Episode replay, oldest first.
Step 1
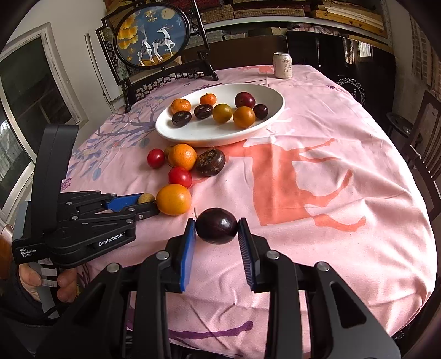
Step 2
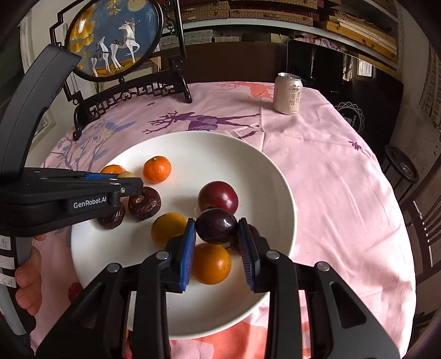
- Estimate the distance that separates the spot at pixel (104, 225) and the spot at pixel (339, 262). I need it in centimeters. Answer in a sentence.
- The estimated distance from the spot at pixel (339, 262) to the spot at pixel (104, 225) is 26.4cm.
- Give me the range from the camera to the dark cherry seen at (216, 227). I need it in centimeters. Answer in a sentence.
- The depth of the dark cherry seen at (216, 227) is 11.2cm.
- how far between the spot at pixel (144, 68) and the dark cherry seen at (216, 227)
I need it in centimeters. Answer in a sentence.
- A straight line from the spot at pixel (144, 68) to the dark cherry seen at (216, 227) would be 130.0cm long.
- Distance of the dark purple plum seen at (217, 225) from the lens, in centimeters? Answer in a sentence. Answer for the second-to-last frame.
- From the look of it, the dark purple plum seen at (217, 225) is 11.0cm from the camera.
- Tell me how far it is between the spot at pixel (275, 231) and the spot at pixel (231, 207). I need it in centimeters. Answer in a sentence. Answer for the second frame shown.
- The distance of the spot at pixel (275, 231) from the spot at pixel (231, 207) is about 4.7cm.
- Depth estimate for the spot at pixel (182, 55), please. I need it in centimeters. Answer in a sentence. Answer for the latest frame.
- The distance from the camera to the spot at pixel (182, 55) is 37.8cm.
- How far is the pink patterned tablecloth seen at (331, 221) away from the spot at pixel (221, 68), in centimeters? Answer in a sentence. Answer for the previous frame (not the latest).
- The real-world distance between the pink patterned tablecloth seen at (331, 221) and the spot at pixel (221, 68) is approximately 134.4cm.
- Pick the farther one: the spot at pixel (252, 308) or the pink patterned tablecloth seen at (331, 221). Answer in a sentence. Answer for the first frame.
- Depth comparison of the spot at pixel (252, 308) and the pink patterned tablecloth seen at (331, 221): the farther is the pink patterned tablecloth seen at (331, 221).
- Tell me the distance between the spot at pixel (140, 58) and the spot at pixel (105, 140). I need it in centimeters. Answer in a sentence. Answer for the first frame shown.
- The direct distance between the spot at pixel (140, 58) and the spot at pixel (105, 140) works out to 36.7cm.
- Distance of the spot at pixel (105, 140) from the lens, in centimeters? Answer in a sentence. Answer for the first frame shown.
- The distance from the camera to the spot at pixel (105, 140) is 42.7cm.
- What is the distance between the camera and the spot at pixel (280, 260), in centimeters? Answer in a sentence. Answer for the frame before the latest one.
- Along the camera's viewing axis, the spot at pixel (280, 260) is 7.0cm out.
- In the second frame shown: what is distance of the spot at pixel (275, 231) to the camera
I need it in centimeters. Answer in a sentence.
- The range from the camera to the spot at pixel (275, 231) is 14.7cm.
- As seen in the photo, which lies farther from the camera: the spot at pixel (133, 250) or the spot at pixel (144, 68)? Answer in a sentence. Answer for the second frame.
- In terms of distance to the camera, between the spot at pixel (133, 250) and the spot at pixel (144, 68) the larger belongs to the spot at pixel (144, 68).
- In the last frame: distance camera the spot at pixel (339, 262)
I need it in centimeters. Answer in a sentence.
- The spot at pixel (339, 262) sits 12.9cm from the camera.
